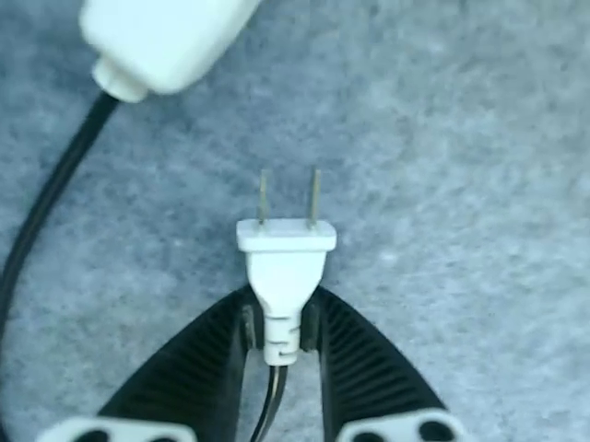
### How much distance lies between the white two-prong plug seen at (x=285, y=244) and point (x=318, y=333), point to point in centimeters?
2.6

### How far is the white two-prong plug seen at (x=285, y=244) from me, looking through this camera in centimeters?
10.7

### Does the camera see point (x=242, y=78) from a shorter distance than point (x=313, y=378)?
yes

